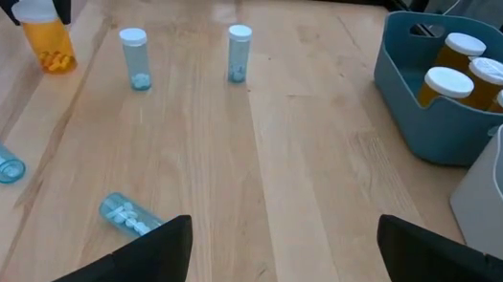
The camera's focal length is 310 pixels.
Tell me whether the white bin at (498, 202) is left or right of the end effector. Answer in a sentence.
To reach the white bin at (498, 202), the hand has to go right.
how far to the orange bottle at (40, 33) from the fingertips
Answer in a sentence.
The distance separating the orange bottle at (40, 33) from the fingertips is 35.8 cm.
How far does the arm still need to advance before the fingertips are even with the white bin at (498, 202)? Answer in a sentence.
Only counting the approach direction, the white bin at (498, 202) is forward of the fingertip plane by 11.1 cm.
Relative to my fingertips, how far to the side is the teal bin at (447, 129)? Answer in a sentence.
For the fingers to line up with the teal bin at (447, 129), the hand should shift 16.6 cm to the right.
How far must I push the gripper forward so the fingertips line up with the teal bin at (447, 129)? Answer in a sentence.
The axial distance from the jaws to the teal bin at (447, 129) is 18.3 cm.
